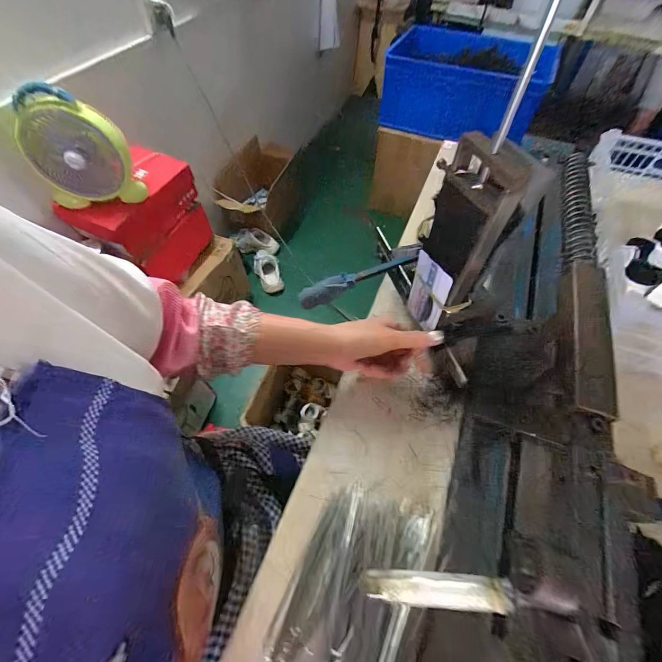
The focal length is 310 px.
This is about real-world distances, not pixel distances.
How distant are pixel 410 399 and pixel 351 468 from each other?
0.377 feet

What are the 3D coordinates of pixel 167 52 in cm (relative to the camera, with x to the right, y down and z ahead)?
(-53.1, -90.3, 99.6)

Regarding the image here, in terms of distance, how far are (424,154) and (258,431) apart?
1.226m

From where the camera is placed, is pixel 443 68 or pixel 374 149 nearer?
pixel 443 68

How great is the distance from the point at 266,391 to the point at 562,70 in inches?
63.54

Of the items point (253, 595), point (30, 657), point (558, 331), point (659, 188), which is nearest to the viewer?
point (30, 657)

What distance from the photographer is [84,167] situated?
756 millimetres

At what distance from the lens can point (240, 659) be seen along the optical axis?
279mm

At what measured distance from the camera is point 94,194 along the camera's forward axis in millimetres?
818

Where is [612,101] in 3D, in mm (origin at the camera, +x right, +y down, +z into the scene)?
(1492, -1217, 1629)

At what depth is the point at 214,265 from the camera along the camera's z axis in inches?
44.16

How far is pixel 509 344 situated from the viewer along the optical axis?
0.384 metres

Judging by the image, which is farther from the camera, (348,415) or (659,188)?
(659,188)

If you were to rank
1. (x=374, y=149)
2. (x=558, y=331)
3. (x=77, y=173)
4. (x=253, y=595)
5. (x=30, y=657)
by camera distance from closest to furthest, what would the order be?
(x=30, y=657) → (x=253, y=595) → (x=558, y=331) → (x=77, y=173) → (x=374, y=149)

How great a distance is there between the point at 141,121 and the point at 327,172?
81.2 centimetres

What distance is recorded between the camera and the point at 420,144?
1.222 meters

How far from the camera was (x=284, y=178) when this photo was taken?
127.5 centimetres

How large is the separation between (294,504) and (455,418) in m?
0.217

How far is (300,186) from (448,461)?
3.978ft

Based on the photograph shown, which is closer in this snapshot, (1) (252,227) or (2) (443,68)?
(2) (443,68)

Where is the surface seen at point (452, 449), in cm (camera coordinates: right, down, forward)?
(14.4, 14.1, 36.5)

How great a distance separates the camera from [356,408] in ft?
1.304

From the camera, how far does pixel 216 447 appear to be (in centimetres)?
42.4
